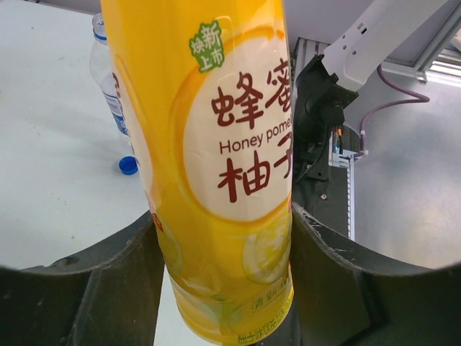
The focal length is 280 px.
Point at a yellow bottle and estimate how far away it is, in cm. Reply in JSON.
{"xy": [202, 65], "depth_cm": 7.6}
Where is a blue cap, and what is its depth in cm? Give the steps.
Pixel: (127, 165)
Opposite edges: (125, 156), (130, 174)
Size in pixels = √((130 − 125)² + (174 − 156)²) = 19 px
Real size ≈ 3.2 cm
Depth = focal length × real size ÷ size in pixels = 280 × 3.2 ÷ 19 = 47.2 cm
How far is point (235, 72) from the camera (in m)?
0.078
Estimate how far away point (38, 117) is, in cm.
50.8
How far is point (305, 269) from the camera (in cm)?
10.9
